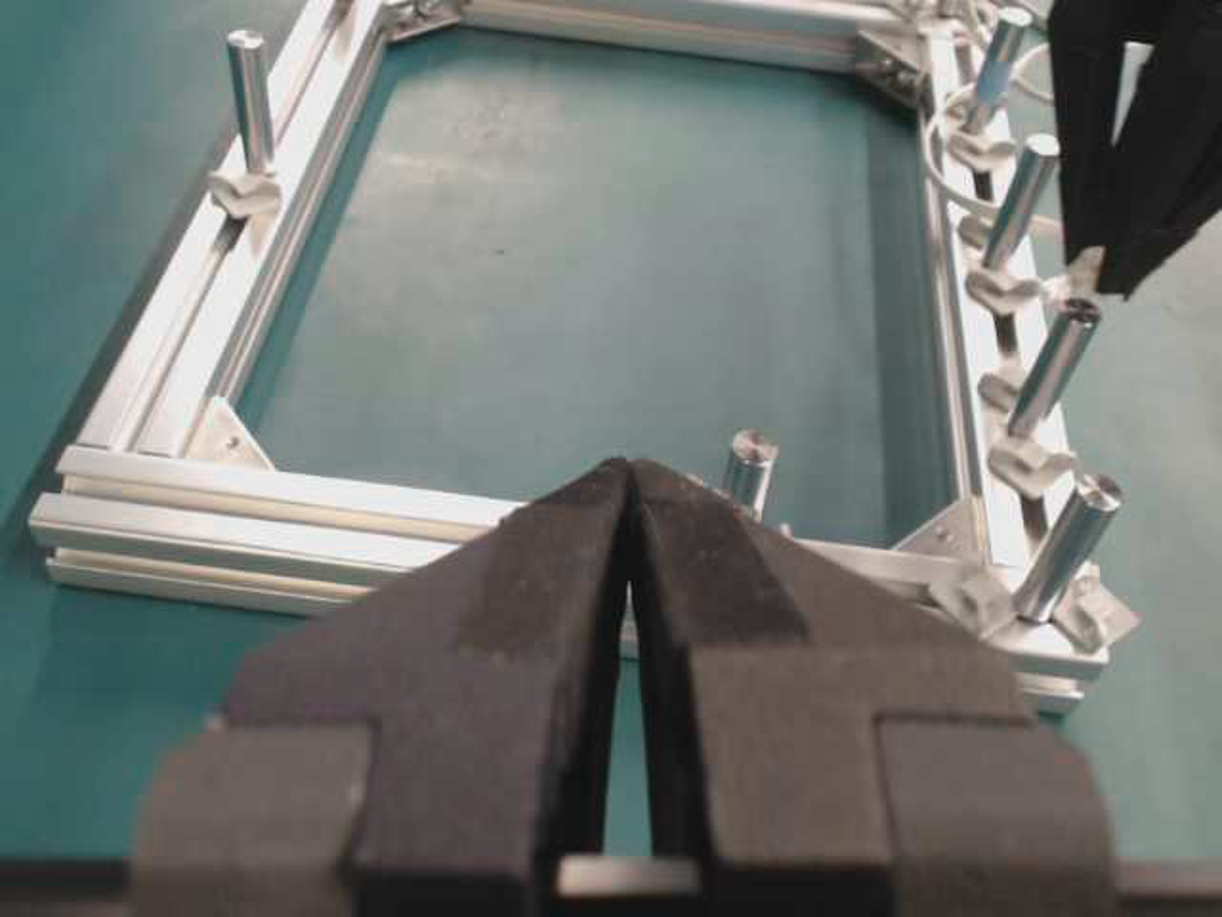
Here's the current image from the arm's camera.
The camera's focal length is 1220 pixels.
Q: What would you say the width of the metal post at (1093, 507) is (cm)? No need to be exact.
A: 1 centimetre.
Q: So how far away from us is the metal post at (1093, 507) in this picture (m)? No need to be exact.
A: 0.30 metres.
